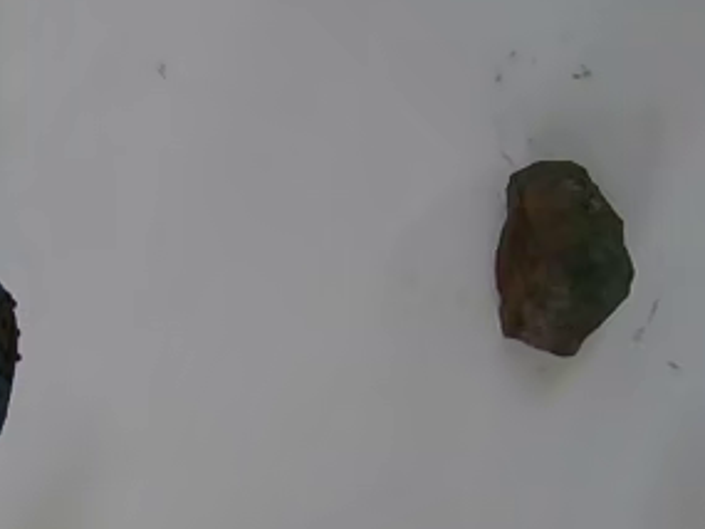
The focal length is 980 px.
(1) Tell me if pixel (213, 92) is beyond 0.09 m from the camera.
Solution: Yes
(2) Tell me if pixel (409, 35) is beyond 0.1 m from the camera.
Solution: Yes
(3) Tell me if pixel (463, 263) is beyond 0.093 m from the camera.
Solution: Yes
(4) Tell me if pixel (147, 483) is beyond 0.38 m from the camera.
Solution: No
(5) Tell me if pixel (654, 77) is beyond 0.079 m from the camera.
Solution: Yes
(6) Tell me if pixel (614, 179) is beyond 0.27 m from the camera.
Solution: No
